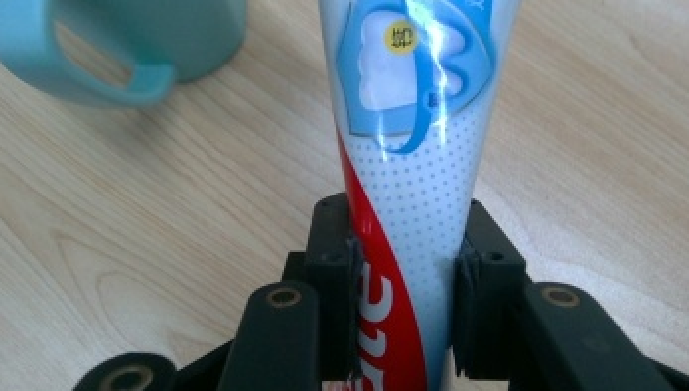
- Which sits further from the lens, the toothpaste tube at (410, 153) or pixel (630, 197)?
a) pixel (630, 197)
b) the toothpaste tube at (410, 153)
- a
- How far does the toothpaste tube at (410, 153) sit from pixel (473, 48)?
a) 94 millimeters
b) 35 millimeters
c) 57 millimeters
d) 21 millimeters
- d
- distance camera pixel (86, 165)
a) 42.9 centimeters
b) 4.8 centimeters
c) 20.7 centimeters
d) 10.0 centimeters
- c
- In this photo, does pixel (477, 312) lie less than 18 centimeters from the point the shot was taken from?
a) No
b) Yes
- b
